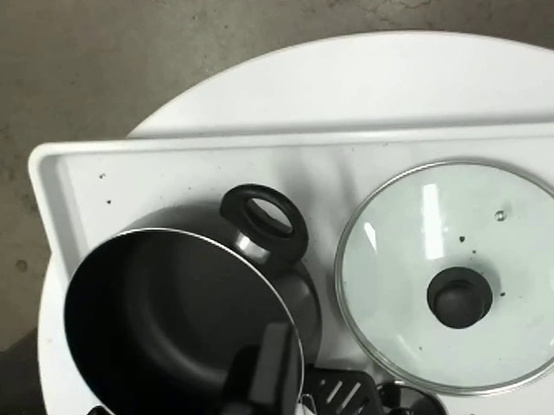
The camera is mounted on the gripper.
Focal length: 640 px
Real-world size check: the lid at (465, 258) or the dark round knob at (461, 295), which is smaller?
(A) the lid (B) the dark round knob
=> B
If the robot picked up the pot at (182, 286), which horizontal direction would it need to carry it to reach the dark round knob?
(A) left (B) right
=> B
In camera-relative terms, what left/right, up/down and forward/back movement carries the pot at (182, 286) to the position of the lid at (465, 258)?
(A) left: 295 mm / up: 28 mm / back: 92 mm (B) right: 295 mm / up: 28 mm / back: 92 mm (C) right: 295 mm / down: 28 mm / back: 92 mm (D) left: 295 mm / down: 28 mm / back: 92 mm
=> B
